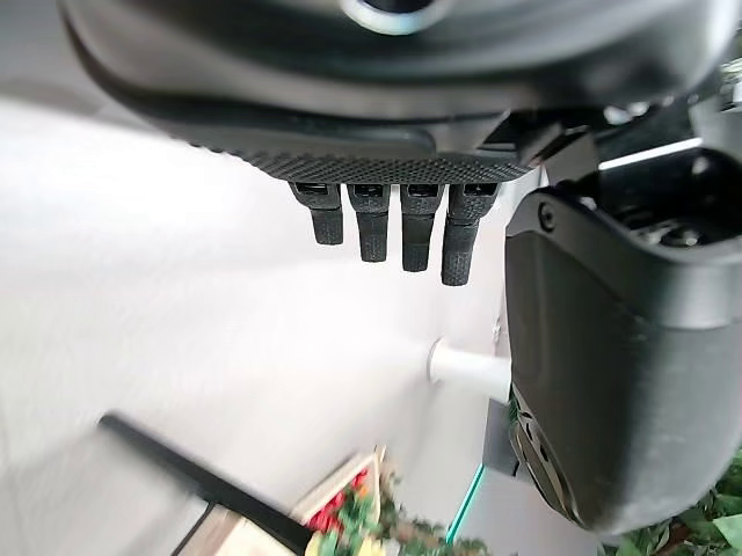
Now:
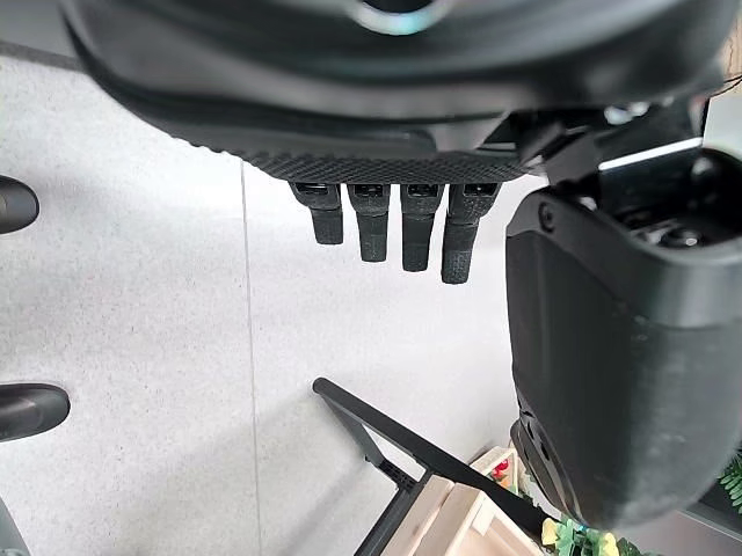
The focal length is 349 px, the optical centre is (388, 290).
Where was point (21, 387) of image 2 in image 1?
out of view
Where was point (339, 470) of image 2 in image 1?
[149, 514]
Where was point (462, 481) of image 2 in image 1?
[238, 510]
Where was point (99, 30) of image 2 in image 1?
on the gripper
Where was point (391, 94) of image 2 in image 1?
on the gripper
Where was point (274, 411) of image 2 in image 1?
[42, 456]
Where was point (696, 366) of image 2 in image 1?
on the gripper
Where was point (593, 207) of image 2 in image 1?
on the gripper
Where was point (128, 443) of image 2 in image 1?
out of view
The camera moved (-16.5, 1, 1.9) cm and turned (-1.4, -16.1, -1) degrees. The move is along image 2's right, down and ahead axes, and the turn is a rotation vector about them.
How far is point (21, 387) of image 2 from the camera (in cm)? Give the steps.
Same point in image 1: out of view, so can't triangulate
Depth ≈ 42.3 cm
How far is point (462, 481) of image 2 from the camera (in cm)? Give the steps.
Same point in image 1: (238, 510)
Lens distortion: small
Without the rotation = (238, 510) rotated by (1.4, 16.1, 1) degrees = (342, 481)
Disparity in x = 342 - 462 = -120 px
Pixels from centre = 342 - 388 = -46 px
Depth = (focal length · move right - pixels from centre · move ahead) / disparity = (349 · (-16.5) - (-46) · 1.9) / (-120) = (-5758.5 - (-87.4)) / (-120) = -5671.1 / (-120) = 47.3 cm
